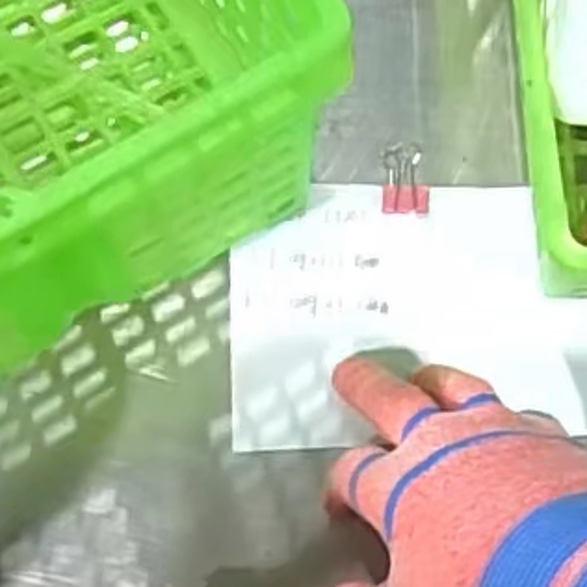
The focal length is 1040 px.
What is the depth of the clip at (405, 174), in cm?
43.4
